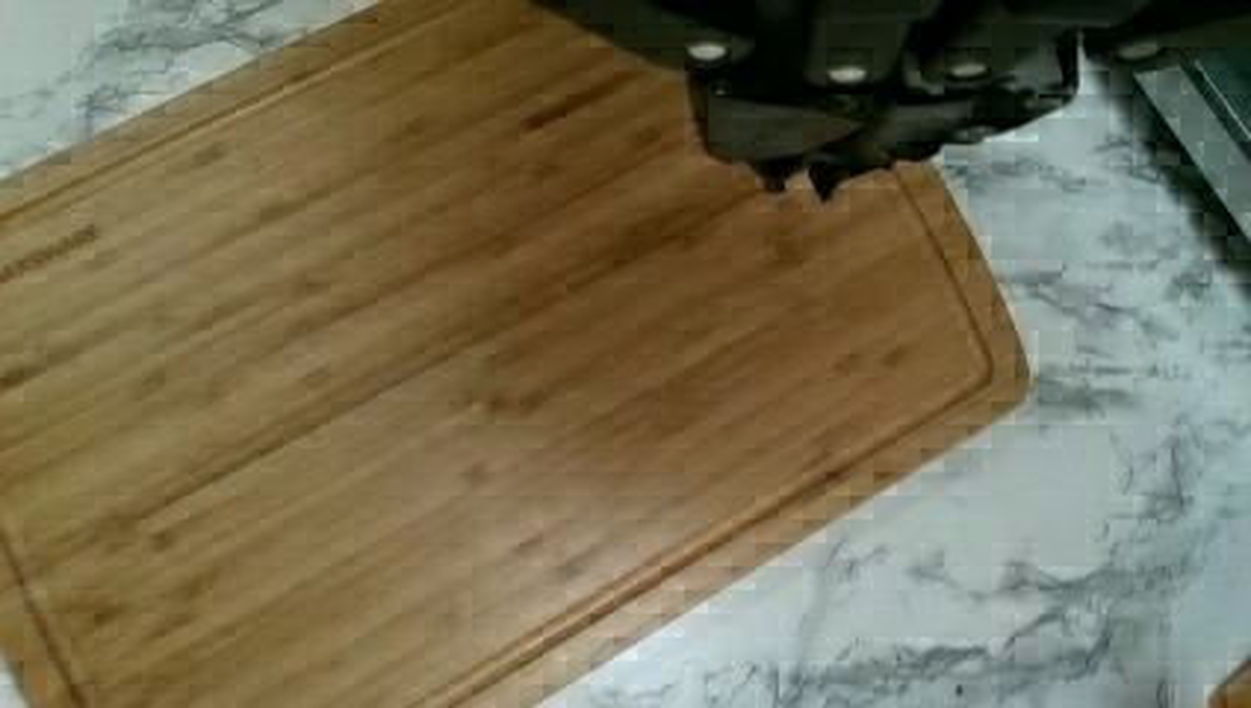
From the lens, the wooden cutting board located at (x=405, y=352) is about 37.5 cm away.
